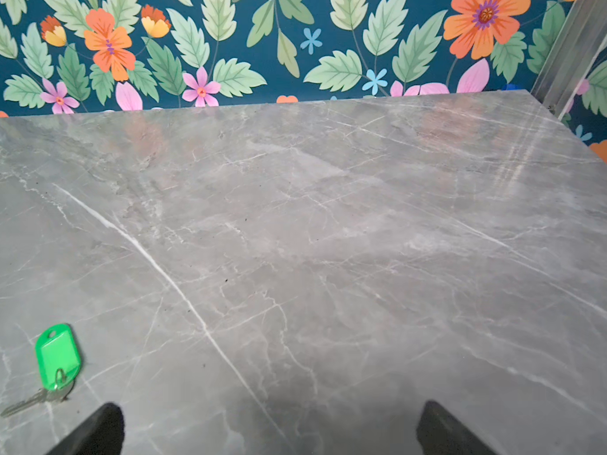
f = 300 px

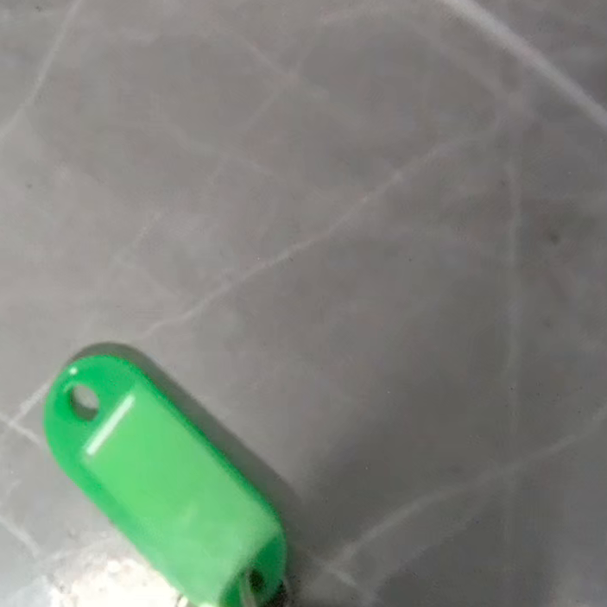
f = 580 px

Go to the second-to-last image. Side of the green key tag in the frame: left.
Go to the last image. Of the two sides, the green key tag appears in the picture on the left.
